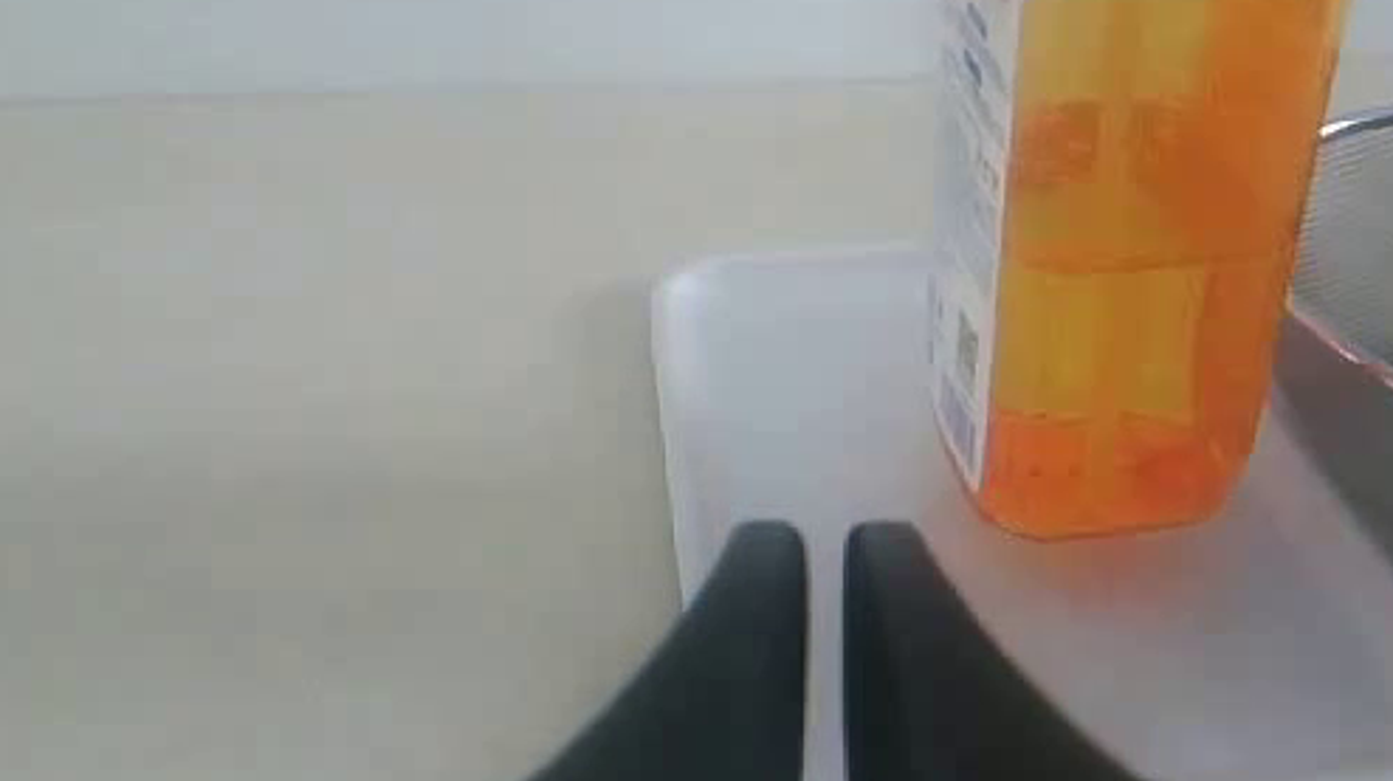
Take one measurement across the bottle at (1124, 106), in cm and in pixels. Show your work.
Real size ≈ 8.2 cm
Endpoints: (943, 92), (1317, 122)
Apparent size = √((1317 - 943)² + (122 - 92)²) = 375 px
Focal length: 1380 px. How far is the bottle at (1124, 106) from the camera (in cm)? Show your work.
Depth = focal length × real size / apparent size = 1380 × 8.2 / 375 = 30.2 cm
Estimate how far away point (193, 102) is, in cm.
65.3
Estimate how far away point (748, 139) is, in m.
0.640
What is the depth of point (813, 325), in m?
0.503
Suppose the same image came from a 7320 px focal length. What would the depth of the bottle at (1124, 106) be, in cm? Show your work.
Depth = focal length × real size / apparent size = 7320 × 8.2 / 375 = 160.1 cm
